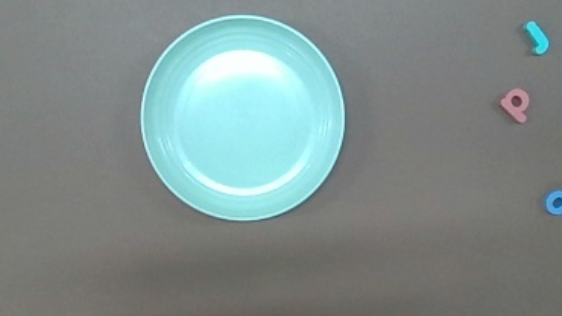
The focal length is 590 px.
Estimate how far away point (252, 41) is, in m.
0.569
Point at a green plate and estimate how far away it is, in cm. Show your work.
Position in the image: (242, 116)
Opposite edges: (243, 15), (243, 219)
Size in the image = 219 - 15 = 204 px
True size ≈ 19.6 cm
Distance = focal length · true size / size in the image = 590 · 19.6 / 204 = 56.7 cm
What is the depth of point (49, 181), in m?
0.608
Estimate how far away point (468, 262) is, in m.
0.620
